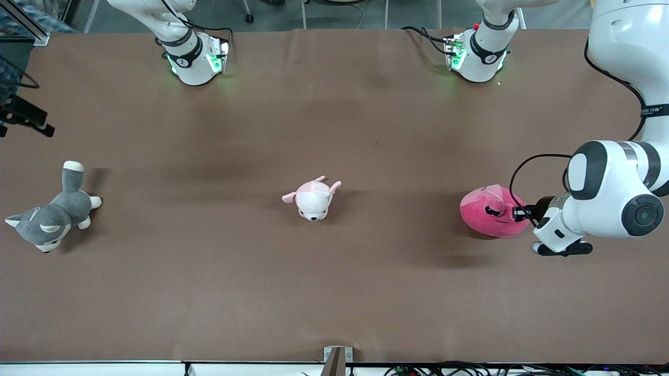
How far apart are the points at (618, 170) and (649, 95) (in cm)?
17.1
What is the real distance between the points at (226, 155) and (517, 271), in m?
1.002
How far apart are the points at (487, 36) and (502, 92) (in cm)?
23.2
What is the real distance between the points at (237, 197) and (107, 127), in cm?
56.1
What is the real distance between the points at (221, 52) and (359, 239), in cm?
90.1
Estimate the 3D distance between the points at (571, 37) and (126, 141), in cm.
171.8
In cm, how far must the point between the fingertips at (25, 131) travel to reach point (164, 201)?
50.3
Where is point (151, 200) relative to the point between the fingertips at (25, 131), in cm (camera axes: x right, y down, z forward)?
-1.9, 14.7, 48.3
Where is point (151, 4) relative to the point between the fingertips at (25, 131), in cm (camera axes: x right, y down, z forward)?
7.8, -40.3, 30.4
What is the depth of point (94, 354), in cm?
96.8
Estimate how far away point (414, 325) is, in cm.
98.6
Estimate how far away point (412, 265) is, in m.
1.043
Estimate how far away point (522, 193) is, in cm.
112.5
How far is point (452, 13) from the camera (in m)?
2.446
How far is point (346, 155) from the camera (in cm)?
118.1
